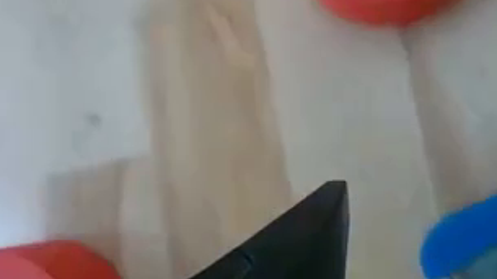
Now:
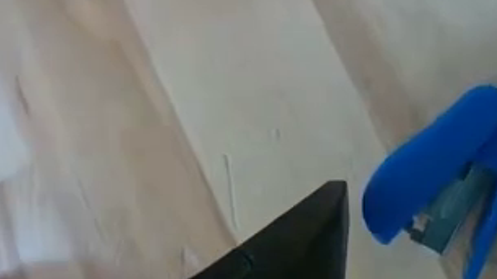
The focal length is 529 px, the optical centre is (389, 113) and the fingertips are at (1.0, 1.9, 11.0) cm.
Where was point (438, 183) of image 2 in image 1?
[480, 247]
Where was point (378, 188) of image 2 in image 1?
[434, 241]
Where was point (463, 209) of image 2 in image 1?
[495, 271]
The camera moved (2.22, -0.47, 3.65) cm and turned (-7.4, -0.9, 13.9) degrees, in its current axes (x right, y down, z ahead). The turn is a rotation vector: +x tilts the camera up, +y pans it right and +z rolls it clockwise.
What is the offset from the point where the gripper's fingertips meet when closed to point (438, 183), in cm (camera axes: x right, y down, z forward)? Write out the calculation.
Match in image 1: (480, 247)
Lens distortion: small
Without the rotation = (480, 247) rotated by (7.4, 0.9, -13.9) degrees = (507, 151)
Parallax in x = 507 - 438 = 69 px
Pixels from centre = 507 - 389 = 118 px
Depth = (focal length * move right - pixels from centre * move ahead) / parallax = (529 * 2.22 - 118 * 3.65) / 69 = (1174.38 - 430.7) / 69 = 743.68 / 69 = 10.8 cm
Right of the camera = (x - centre x) * depth / focal length = (438 - 389) * 10.8 / 529 = 1.0 cm
Down from the camera = (y - centre y) * depth / focal length = (183 - 113) * 10.8 / 529 = 1.4 cm
From the fingertips = (right, down, depth) - fingertips = (1.0, 1.4, 10.8) - (1.0, 1.9, 11.0) = (0.0, -0.5, -0.2) cm
If I closed now, would that point be between the fingertips? yes
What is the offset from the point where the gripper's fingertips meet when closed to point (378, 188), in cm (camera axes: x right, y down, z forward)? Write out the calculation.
Match in image 1: (434, 241)
Lens distortion: small
Without the rotation = (434, 241) rotated by (7.4, 0.9, -13.9) degrees = (462, 156)
Parallax in x = 462 - 378 = 84 px
Pixels from centre = 462 - 389 = 73 px
Depth = (focal length * move right - pixels from centre * move ahead) / parallax = (529 * 2.22 - 73 * 3.65) / 84 = (1174.38 - 266.45) / 84 = 907.93 / 84 = 10.8 cm
Right of the camera = (x - centre x) * depth / focal length = (378 - 389) * 10.8 / 529 = -0.2 cm
Down from the camera = (y - centre y) * depth / focal length = (188 - 113) * 10.8 / 529 = 1.5 cm
From the fingertips = (right, down, depth) - fingertips = (-0.2, 1.5, 10.8) - (1.0, 1.9, 11.0) = (-1.2, -0.4, -0.2) cm
If I closed now, would that point be between the fingertips? yes
